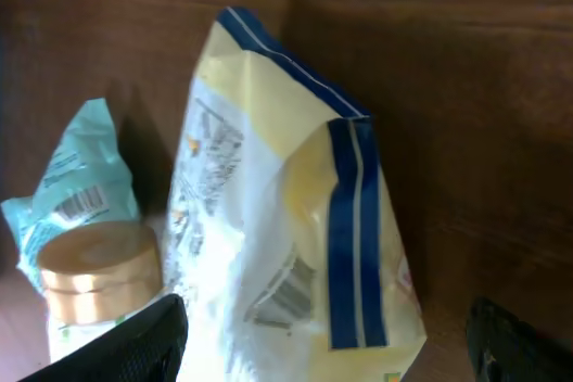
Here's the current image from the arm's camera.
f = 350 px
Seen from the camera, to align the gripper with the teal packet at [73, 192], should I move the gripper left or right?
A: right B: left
B
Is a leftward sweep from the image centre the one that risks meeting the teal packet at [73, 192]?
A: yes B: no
A
